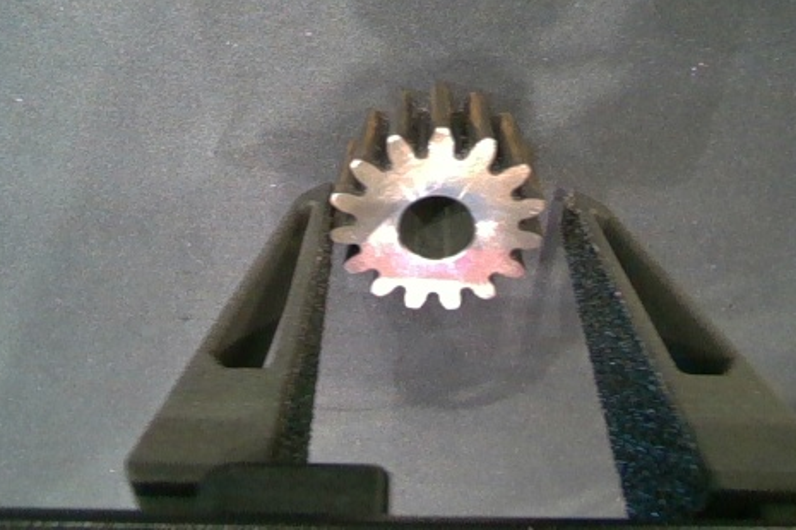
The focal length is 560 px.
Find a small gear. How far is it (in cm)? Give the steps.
Location: (415, 197)
Edges: (333, 237), (529, 165)
Span in the image = sqrt((529 - 333)^2 + (237 - 165)^2) = 209 px
True span ≈ 4.0 cm
Distance = focal length * true span / span in the image = 560 * 4.0 / 209 = 10.7 cm
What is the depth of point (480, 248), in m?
0.11
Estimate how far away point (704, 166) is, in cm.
12.6
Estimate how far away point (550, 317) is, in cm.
15.2
